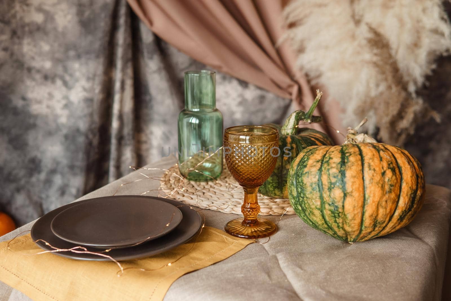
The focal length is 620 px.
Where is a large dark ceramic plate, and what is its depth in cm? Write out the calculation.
Position in the image: (126, 252)
Opposite edges: (32, 239), (200, 228)
Size in pixels = √((200 - 32)² + (239 - 228)²) = 168 px
True size ≈ 23.7 cm
Depth = focal length × true size / size in pixels = 620 × 23.7 / 168 = 87.5 cm
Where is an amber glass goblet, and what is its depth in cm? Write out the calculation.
Position in the image: (251, 174)
Opposite edges: (250, 237), (251, 125)
Size in pixels = √((251 - 250)² + (237 - 125)²) = 112 px
True size ≈ 17.4 cm
Depth = focal length × true size / size in pixels = 620 × 17.4 / 112 = 96.3 cm
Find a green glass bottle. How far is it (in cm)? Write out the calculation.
Position in the image: (199, 128)
Opposite edges: (199, 70), (200, 180)
Size in pixels = √((200 - 199)² + (180 - 70)²) = 110 px
True size ≈ 22.0 cm
Depth = focal length × true size / size in pixels = 620 × 22.0 / 110 = 124.0 cm
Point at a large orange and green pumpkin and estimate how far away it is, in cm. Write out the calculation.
Position in the image: (356, 189)
Opposite edges: (288, 188), (423, 191)
Size in pixels = √((423 - 288)² + (191 - 188)²) = 135 px
True size ≈ 19.7 cm
Depth = focal length × true size / size in pixels = 620 × 19.7 / 135 = 90.5 cm
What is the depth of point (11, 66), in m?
1.53
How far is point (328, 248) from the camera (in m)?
0.92
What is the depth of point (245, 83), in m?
1.55
